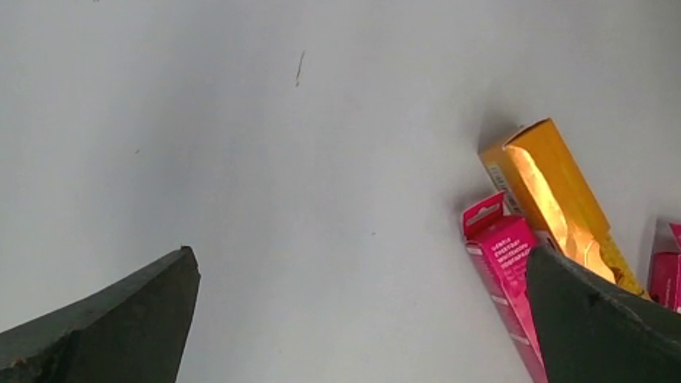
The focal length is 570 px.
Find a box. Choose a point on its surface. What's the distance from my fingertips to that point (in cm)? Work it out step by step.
Where the fingertips would meet: at (359, 262), depth ≈ 14.9 cm
Box: at (531, 165), depth ≈ 36.1 cm
Ahead = object depth - fingertip depth = 36.1 - 14.9 = 21.2 cm
Right of the fingertips ≈ 10.6 cm
Down from the fingertips ≈ -3.7 cm
Distance = √(ahead² + right² + down²) = √(21.2² + 10.6² + (-3.7)²) = 24.0 cm
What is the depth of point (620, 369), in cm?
9.6
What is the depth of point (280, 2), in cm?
39.0
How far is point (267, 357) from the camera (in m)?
0.37
